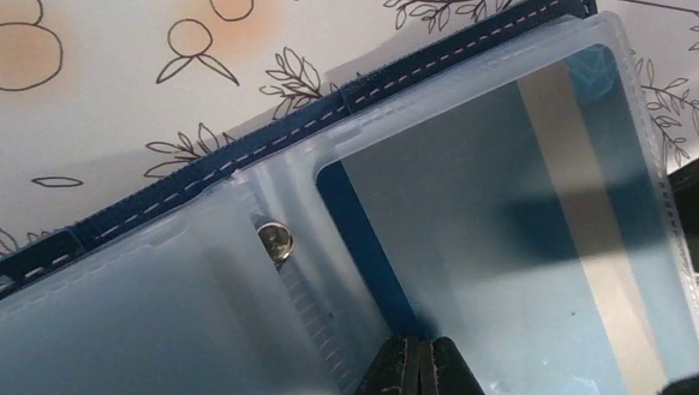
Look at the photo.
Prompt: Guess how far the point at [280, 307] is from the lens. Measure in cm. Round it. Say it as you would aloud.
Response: Nine centimetres

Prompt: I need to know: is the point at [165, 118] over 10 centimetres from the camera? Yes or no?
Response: No

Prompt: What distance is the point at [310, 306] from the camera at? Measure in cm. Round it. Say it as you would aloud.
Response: Nine centimetres

